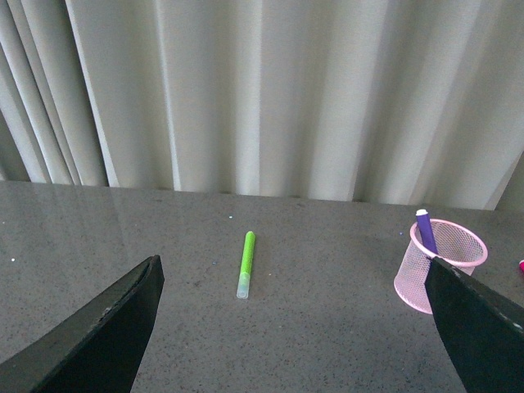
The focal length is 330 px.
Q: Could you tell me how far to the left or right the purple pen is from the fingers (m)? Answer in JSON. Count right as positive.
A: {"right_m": 0.205}
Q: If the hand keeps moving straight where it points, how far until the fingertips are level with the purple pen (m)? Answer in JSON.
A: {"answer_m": 0.284}
